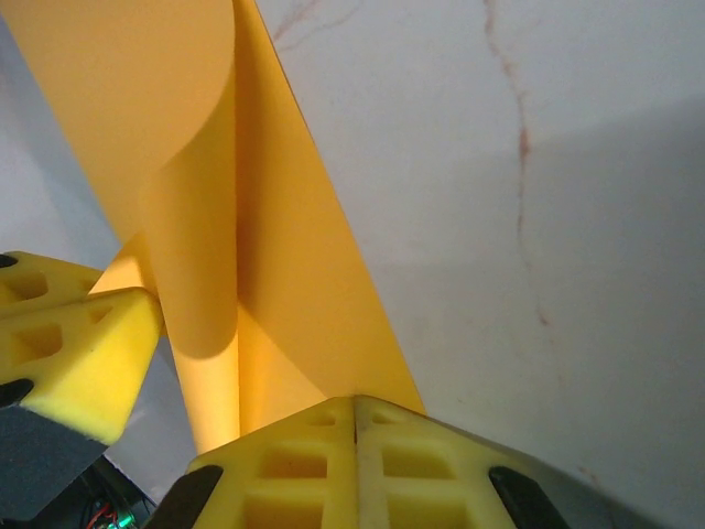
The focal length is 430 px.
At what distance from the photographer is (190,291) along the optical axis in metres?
0.094

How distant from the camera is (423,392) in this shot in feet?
0.257

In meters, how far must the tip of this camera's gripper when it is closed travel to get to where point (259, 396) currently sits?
0.039

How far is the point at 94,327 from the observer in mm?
108

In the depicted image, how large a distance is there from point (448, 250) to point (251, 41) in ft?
0.158

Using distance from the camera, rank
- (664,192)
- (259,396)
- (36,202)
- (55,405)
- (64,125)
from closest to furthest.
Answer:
(664,192) → (55,405) → (259,396) → (64,125) → (36,202)

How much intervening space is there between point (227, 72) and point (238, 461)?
0.220ft

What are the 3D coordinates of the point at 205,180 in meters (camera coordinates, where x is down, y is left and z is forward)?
(-0.016, 0.027, 0.082)

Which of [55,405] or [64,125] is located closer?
[55,405]

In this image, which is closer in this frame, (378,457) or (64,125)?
(378,457)

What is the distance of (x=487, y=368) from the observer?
0.220 ft

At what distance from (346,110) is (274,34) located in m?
0.018

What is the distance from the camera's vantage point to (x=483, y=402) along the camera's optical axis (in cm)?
7.0

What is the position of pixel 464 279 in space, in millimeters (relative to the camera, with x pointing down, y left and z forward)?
(2, -17, 64)

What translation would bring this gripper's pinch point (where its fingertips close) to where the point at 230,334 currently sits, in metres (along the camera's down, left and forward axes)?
(-0.016, 0.031, 0.013)

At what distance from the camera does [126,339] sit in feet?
0.374

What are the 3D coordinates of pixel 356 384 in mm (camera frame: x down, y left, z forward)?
(25, -1, 90)

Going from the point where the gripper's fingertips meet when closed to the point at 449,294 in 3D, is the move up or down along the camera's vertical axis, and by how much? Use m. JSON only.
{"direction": "up", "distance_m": 0.029}

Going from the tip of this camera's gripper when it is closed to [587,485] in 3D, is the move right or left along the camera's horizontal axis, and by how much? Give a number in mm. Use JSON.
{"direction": "right", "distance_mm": 34}

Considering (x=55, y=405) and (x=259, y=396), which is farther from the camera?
(x=259, y=396)

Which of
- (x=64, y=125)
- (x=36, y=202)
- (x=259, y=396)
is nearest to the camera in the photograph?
(x=259, y=396)

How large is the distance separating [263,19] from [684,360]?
2.99 inches

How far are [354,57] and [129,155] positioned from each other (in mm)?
86

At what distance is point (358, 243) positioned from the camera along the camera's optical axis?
75 millimetres

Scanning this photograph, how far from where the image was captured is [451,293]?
0.218 ft

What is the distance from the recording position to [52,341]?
0.109m

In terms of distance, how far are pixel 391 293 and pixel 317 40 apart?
0.137 ft
